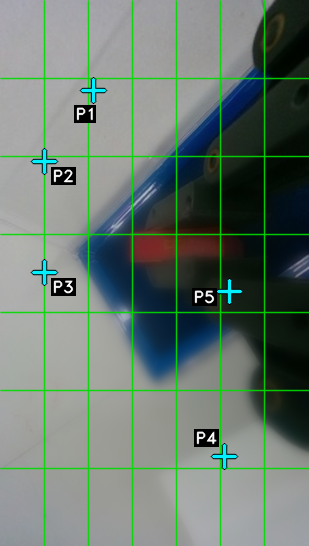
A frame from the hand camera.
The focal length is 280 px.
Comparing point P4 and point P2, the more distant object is point P2.
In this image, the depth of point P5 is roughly 65 mm.
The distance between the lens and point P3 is 193 mm.
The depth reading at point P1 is 176 mm.
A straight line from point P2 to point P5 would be 179 mm long.
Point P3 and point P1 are 122 mm apart.
